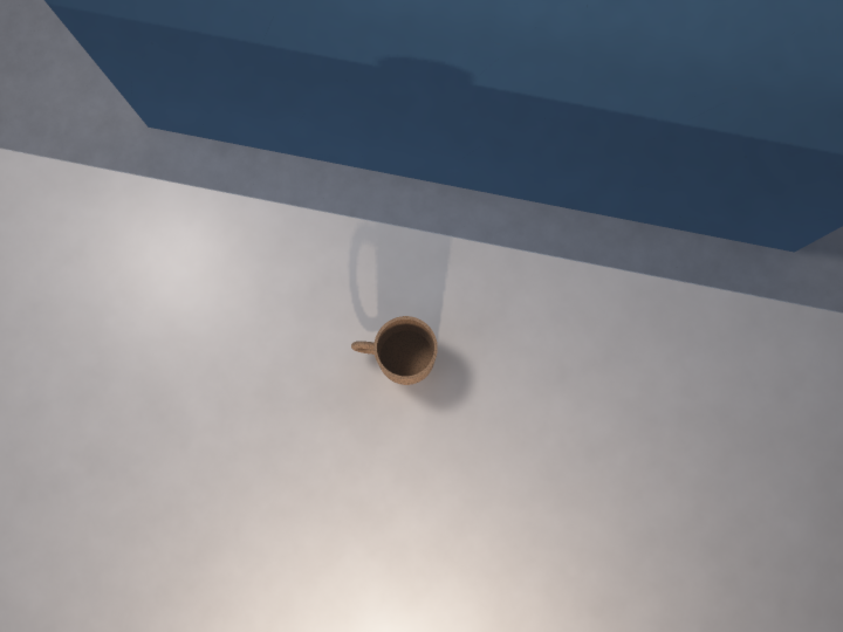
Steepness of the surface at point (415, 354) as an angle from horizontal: 0°
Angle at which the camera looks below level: 80°
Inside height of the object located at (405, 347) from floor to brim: 92 mm
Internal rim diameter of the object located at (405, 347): 78 mm
